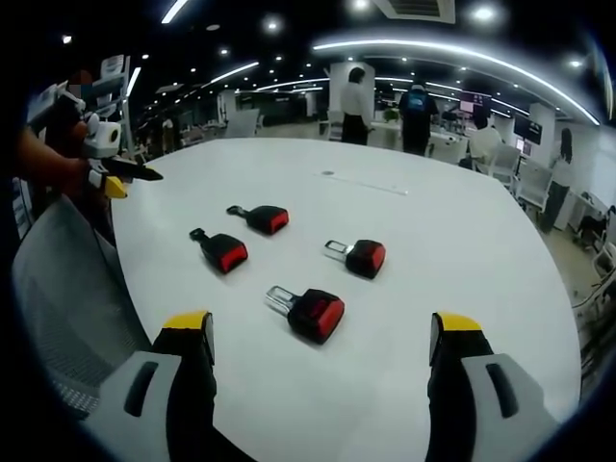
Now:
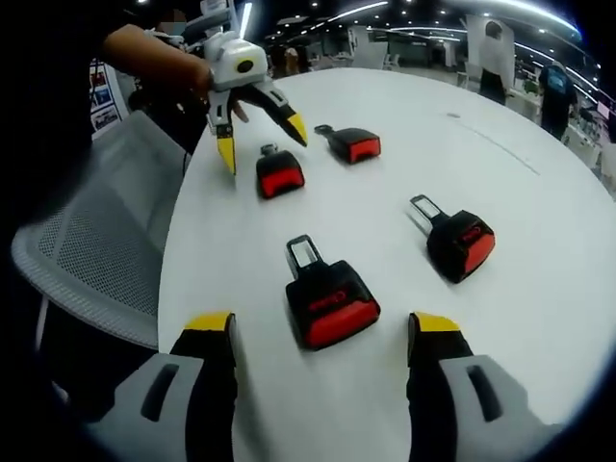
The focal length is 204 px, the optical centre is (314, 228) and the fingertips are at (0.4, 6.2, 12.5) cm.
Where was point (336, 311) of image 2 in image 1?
[324, 311]
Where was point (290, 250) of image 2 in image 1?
[271, 296]
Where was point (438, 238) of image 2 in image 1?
[351, 258]
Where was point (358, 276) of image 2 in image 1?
[323, 292]
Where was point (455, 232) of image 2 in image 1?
[360, 251]
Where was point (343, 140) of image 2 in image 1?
[261, 218]
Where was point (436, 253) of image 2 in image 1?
[353, 266]
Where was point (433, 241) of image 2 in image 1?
[349, 261]
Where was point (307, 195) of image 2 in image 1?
[252, 264]
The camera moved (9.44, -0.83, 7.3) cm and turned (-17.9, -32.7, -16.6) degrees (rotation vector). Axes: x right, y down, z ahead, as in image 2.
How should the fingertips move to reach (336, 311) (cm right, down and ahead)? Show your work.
Match in image 1: (324, 311)
Lens distortion: small
Without the rotation = (324, 311) rotated by (17.9, 32.7, 16.6) degrees = (432, 268)
Shift in x = 432 - 336 = 96 px
Pixels from centre = 432 - 314 = 118 px
Depth = (focal length * move right - pixels from centre * move ahead) / shift = (204 * 9.44 - 118 * 7.3) / 96 = (1925.76 - 861.4) / 96 = 1064.36 / 96 = 11.1 cm
Right of the camera ~ 1.3 cm
Down from the camera ~ 4.8 cm
From the fingertips = (right, down, depth) - fingertips = (1.3, 4.8, 11.1) - (0.4, 6.2, 12.5) = (0.9, -1.4, -1.4) cm
Would the fingertips close on that exact spot? maybe
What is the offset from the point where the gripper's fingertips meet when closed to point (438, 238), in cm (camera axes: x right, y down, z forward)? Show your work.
Match in image 1: (351, 258)
Lens distortion: too large to triangulate
Depth by eye ~ 14.3 cm
Right of the camera ~ 10.0 cm
Down from the camera ~ 0.8 cm
From the fingertips = (right, down, depth) - fingertips = (10.0, 0.8, 14.3) - (0.4, 6.2, 12.5) = (9.6, -5.4, 1.8) cm
Would the fingertips close on that exact spot? no
